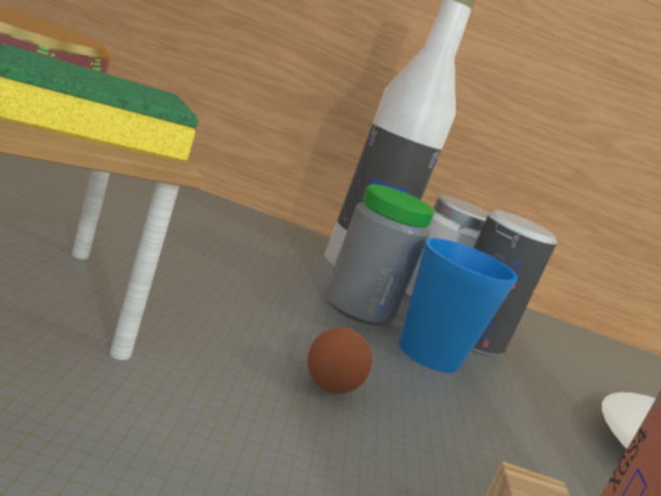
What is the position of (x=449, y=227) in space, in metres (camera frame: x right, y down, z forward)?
(0.115, -0.019, 0.594)

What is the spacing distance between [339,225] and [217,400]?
0.32 meters

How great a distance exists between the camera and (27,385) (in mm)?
320

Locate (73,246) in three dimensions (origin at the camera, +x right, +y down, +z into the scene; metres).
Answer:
(-0.189, -0.001, 0.470)

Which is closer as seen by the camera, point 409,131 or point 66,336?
point 66,336

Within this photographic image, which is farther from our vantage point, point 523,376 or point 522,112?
point 522,112

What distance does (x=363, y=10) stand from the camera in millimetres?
756

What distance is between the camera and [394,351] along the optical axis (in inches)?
19.75

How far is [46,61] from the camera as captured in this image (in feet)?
1.10

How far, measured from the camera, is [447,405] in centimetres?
44.7

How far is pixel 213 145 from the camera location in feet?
2.69

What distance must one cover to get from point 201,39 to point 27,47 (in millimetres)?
463

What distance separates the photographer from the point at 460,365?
0.50 metres

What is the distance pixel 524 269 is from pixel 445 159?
0.30 meters

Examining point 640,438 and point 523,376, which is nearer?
point 640,438

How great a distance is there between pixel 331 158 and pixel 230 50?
183 mm

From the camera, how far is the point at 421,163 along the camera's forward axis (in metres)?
0.61
